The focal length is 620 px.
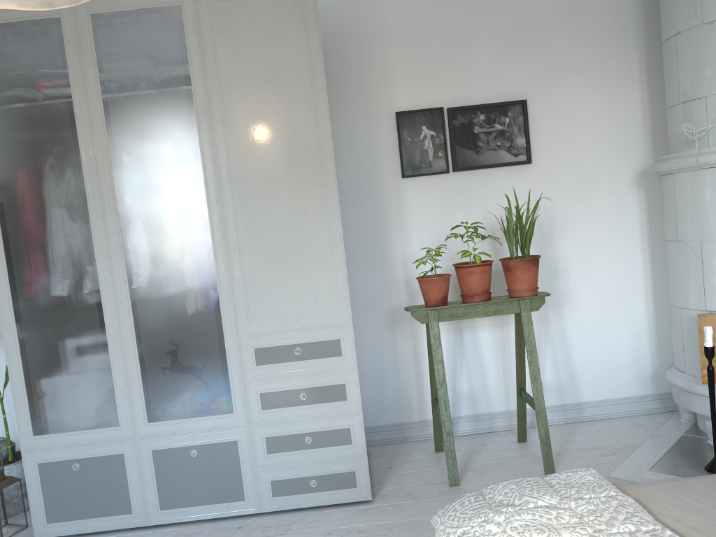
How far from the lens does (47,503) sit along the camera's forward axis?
2608 mm

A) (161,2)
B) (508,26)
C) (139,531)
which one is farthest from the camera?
(508,26)

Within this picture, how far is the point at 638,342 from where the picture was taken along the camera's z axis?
11.1ft

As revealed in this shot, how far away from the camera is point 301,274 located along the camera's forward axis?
8.38 ft

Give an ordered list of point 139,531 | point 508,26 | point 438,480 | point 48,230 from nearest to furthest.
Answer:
point 139,531 < point 438,480 < point 508,26 < point 48,230

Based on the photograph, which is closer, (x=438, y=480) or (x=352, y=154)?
(x=438, y=480)

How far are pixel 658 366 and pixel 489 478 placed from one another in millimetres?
1300

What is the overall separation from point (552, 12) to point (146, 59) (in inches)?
137

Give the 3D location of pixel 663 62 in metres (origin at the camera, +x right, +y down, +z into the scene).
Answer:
(1.45, -1.03, 2.94)

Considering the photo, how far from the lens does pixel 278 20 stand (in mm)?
2471

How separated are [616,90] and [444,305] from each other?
5.06 feet

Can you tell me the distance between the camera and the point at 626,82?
3259 millimetres

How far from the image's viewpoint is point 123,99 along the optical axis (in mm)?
5228

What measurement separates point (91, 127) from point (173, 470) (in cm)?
145

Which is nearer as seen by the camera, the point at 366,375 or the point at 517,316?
the point at 517,316

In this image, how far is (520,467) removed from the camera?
9.32ft

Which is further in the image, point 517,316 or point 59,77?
point 59,77

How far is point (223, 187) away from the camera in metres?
2.51

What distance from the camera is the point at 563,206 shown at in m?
3.30

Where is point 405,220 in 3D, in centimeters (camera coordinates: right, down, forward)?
(25, -31, 329)

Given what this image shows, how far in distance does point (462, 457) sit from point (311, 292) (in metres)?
1.17

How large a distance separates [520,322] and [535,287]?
0.71ft

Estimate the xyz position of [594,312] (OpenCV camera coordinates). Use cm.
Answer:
(128, 18, 336)
